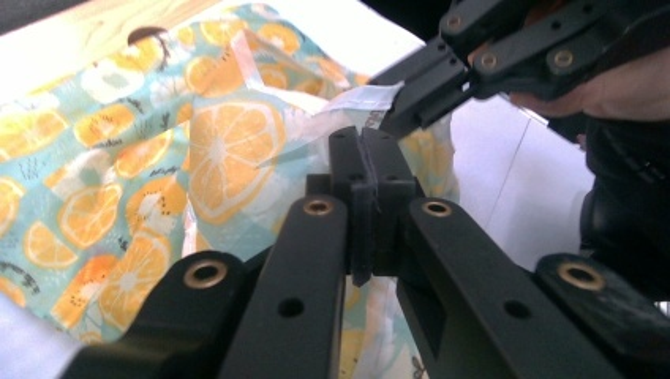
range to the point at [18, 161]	23.7 cm.
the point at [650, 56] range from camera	13.5 cm.
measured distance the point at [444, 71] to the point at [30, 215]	26.4 cm.
